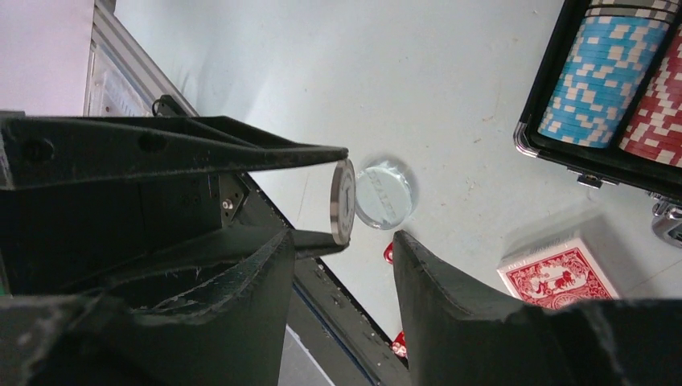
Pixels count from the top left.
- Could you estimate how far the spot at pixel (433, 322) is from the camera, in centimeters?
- About 8 cm
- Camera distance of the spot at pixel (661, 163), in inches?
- About 7 in
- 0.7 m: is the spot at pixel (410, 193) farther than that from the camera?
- No
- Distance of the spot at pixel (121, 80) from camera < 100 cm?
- Yes
